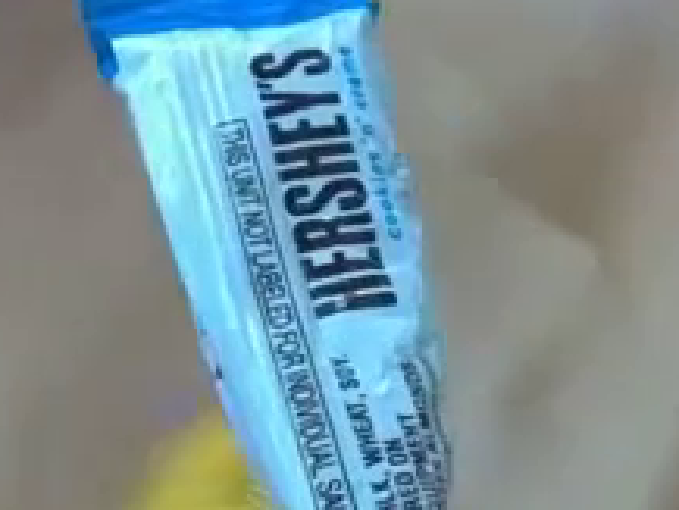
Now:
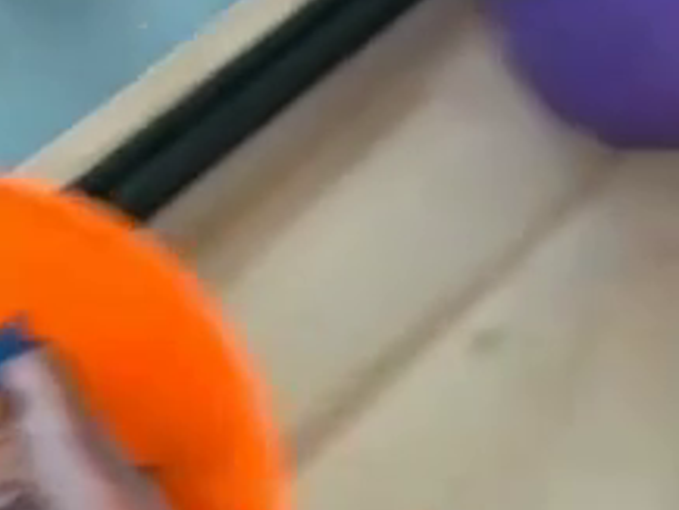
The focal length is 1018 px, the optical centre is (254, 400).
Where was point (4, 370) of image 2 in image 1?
out of view
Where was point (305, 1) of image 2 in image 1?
out of view
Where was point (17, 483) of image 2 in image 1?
out of view
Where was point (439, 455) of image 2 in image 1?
out of view
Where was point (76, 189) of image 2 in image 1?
out of view
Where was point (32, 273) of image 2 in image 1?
out of view
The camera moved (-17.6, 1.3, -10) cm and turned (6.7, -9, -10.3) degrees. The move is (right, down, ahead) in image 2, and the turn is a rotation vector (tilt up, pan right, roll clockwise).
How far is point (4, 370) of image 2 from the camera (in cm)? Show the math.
In image 1: out of view, so can't triangulate
Depth ≈ 25.9 cm
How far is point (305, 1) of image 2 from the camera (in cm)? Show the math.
In image 1: out of view, so can't triangulate
Depth ≈ 35.4 cm
